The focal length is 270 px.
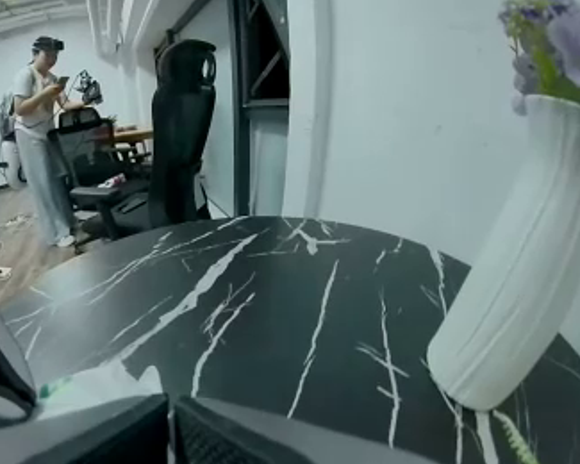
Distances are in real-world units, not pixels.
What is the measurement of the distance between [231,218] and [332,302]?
10.99 inches

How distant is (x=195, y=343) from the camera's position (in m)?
0.23

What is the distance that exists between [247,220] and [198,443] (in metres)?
0.46

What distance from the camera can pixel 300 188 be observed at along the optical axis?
81.0 cm

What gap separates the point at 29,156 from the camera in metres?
1.32

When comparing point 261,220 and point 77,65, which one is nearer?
point 261,220

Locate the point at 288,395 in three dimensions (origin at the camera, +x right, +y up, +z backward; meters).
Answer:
(0.007, -0.133, -0.205)

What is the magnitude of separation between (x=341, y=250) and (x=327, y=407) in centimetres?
27.6

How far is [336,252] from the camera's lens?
44.2 cm

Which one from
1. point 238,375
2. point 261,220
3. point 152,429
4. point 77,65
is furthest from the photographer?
point 77,65

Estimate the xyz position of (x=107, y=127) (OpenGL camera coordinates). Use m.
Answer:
(-1.333, 0.881, -1.717)

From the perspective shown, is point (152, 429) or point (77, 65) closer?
point (152, 429)

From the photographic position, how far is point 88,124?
1.60 metres

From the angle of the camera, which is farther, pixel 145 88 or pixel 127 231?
pixel 145 88

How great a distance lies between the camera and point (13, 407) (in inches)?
3.16

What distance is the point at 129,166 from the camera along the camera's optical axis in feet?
5.85

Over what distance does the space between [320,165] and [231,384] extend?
26.01 inches

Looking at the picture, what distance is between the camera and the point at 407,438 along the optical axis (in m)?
0.19

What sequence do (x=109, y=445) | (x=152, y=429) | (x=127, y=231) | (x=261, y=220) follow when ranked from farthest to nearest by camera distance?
1. (x=127, y=231)
2. (x=261, y=220)
3. (x=152, y=429)
4. (x=109, y=445)

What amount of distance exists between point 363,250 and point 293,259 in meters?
0.12

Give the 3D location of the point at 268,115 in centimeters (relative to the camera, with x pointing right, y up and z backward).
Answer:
(-8.9, 65.1, -149.7)

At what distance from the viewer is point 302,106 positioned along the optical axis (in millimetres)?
730

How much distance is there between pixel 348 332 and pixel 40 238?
2.63 metres
